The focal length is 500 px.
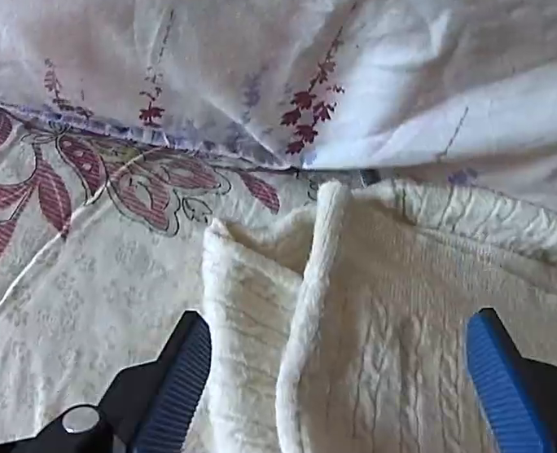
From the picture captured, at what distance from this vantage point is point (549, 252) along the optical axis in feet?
0.783

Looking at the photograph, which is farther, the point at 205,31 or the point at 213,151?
the point at 213,151

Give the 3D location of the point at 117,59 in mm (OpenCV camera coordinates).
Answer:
(-58, -58, 165)

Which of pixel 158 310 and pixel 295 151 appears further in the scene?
pixel 295 151

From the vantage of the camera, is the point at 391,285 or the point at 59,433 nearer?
the point at 59,433

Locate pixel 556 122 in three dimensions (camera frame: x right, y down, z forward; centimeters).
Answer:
(11.1, -4.1, 17.6)

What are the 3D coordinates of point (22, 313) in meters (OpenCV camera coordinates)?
(-0.095, 0.033, 0.167)

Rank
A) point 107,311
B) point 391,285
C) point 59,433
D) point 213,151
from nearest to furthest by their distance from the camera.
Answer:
1. point 59,433
2. point 107,311
3. point 391,285
4. point 213,151

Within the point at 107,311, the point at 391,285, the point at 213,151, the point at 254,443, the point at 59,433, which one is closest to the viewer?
the point at 59,433

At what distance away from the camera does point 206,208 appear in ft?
0.713

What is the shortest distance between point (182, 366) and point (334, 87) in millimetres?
126

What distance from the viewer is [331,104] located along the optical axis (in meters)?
0.193

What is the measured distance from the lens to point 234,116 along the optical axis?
19.3cm

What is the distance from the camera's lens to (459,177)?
215mm

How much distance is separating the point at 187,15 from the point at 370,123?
0.081 metres

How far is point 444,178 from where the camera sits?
218mm

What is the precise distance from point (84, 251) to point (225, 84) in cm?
8.5

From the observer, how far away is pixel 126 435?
76mm

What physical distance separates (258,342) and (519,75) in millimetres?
141

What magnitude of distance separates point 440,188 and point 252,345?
114 mm

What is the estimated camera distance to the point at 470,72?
0.169 meters

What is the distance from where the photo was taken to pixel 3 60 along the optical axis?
0.161 meters

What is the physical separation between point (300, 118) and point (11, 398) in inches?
6.06
